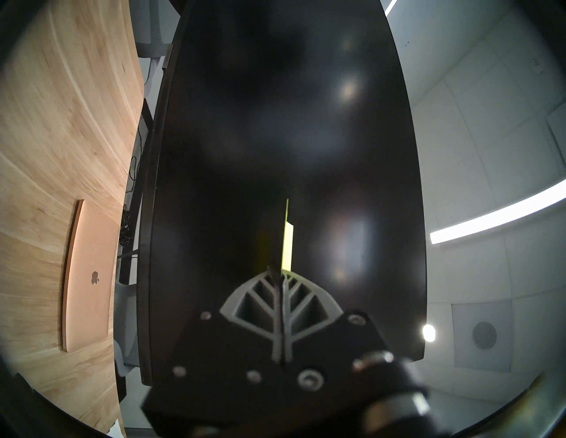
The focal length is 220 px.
Behind the screen at (x=275, y=123), at a greater camera distance, sits the surface at (x=448, y=87), by 1.52 m.
Between the surface at (x=293, y=376) and the surface at (x=260, y=183), the one more in the foreground is the surface at (x=293, y=376).
The distance between the lens and the surface at (x=249, y=182) is 0.25 m.
In the comparison between the surface at (x=251, y=185) and the surface at (x=90, y=248), the closer to the camera is the surface at (x=251, y=185).
The segment joining the surface at (x=293, y=376) and the surface at (x=251, y=185) has a length of 0.22 m.
From where the picture was taken, the surface at (x=194, y=294) is about 0.22 m away.
